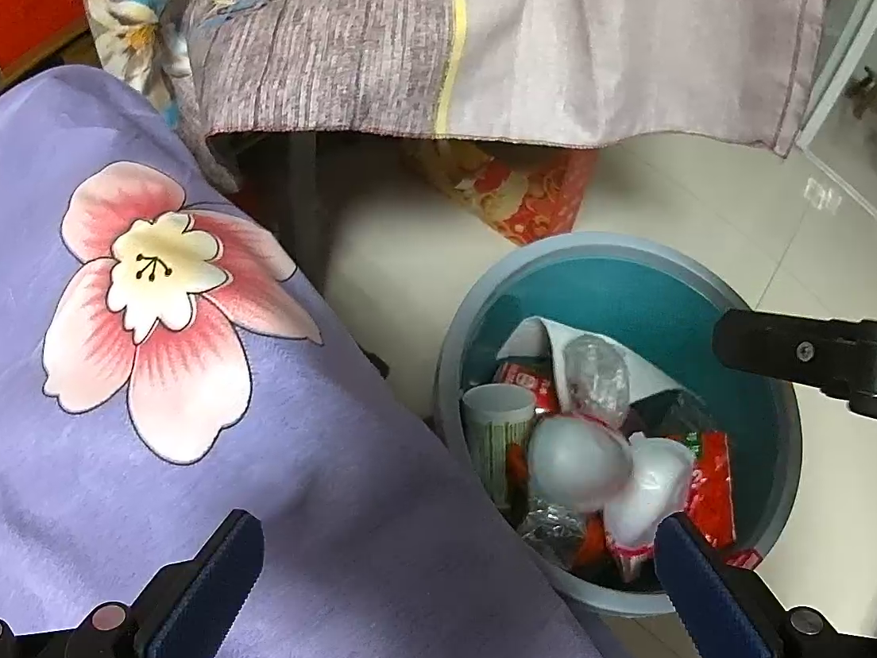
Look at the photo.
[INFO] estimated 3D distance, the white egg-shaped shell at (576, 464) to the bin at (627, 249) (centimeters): 15
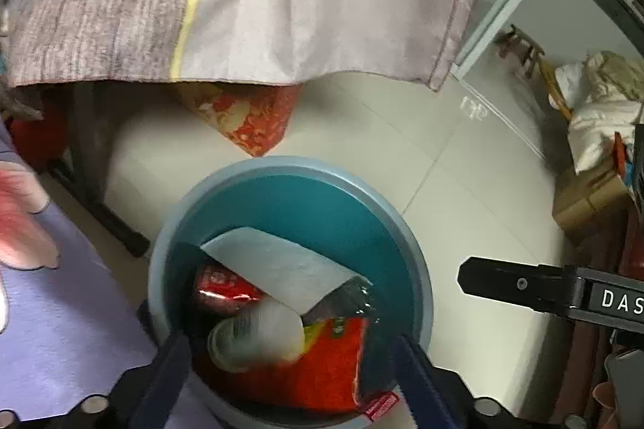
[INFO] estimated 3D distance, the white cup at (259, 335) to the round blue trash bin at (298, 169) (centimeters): 15
